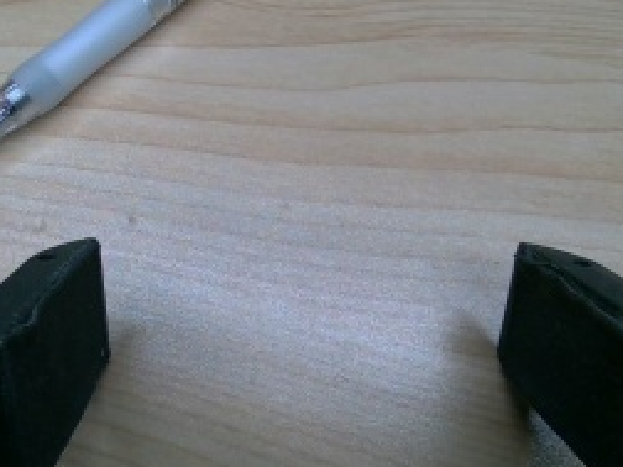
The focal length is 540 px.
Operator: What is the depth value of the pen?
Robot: around 13 cm
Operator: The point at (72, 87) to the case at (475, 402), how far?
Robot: no case visible
